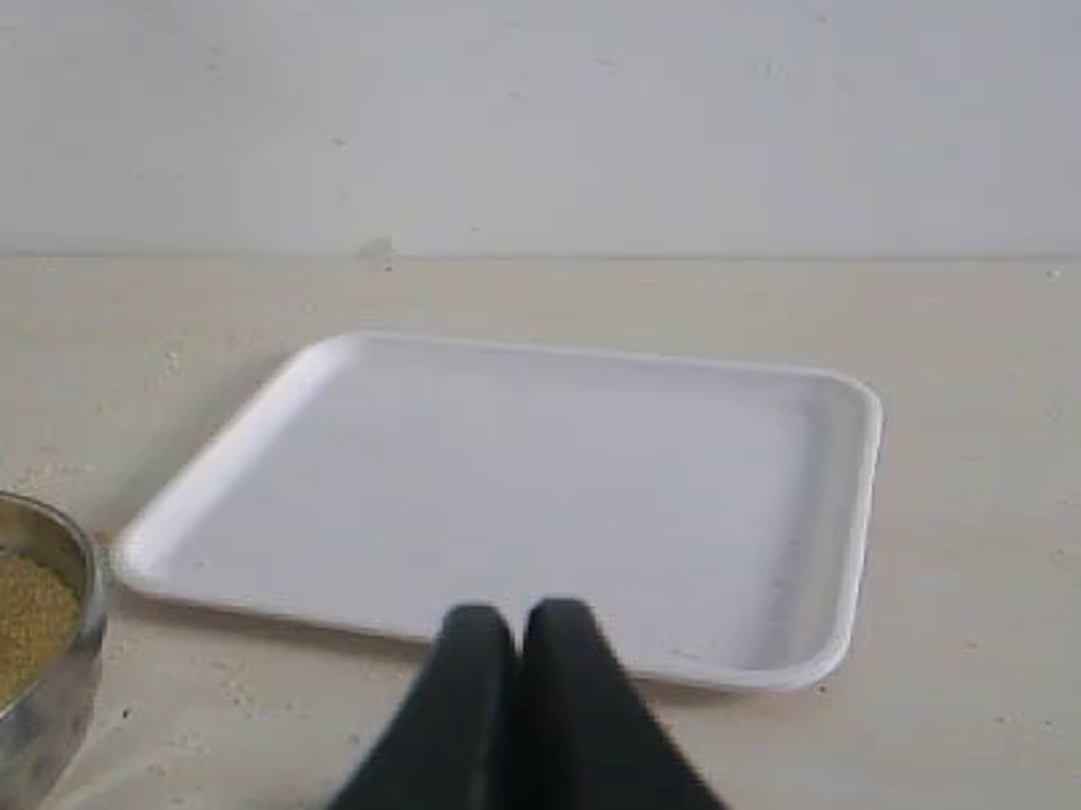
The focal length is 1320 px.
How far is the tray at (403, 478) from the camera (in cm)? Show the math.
Real size ≈ 26.1 cm
Edges: (197, 453), (864, 541)
Apparent size = √((864 − 197)² + (541 − 453)²) = 673 px
Depth = focal length × real size ÷ apparent size = 1320 × 26.1 ÷ 673 = 51.2 cm
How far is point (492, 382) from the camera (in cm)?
58.7
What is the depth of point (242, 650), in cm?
44.3
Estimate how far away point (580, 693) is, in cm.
9.7
